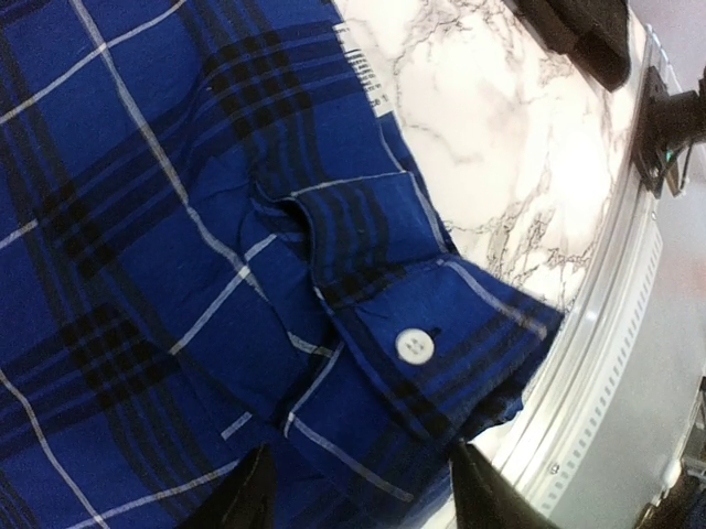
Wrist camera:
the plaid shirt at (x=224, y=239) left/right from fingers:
2.1 inches left
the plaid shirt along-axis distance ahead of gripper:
2.5 inches
